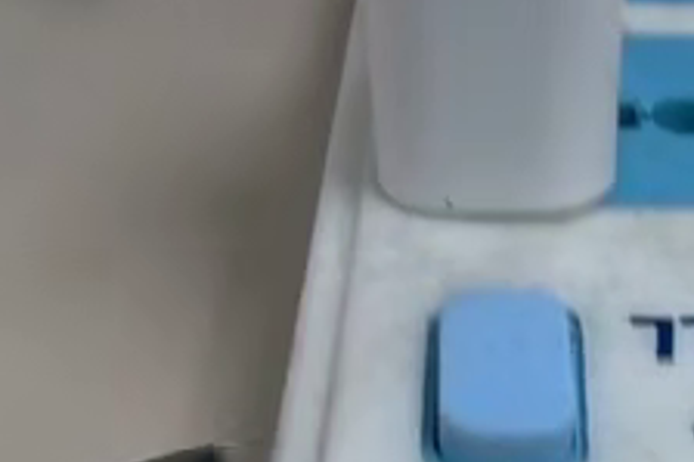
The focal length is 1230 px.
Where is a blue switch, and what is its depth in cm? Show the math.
Pixel: (506, 382)
Endpoints: (429, 382), (580, 382)
Span in pixels = 580 - 429 = 151 px
Actual span ≈ 1.2 cm
Depth = focal length * actual span / span in pixels = 1230 * 1.2 / 151 = 9.8 cm
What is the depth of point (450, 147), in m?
0.114
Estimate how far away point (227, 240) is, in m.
0.163
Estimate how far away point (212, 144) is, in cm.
17.7
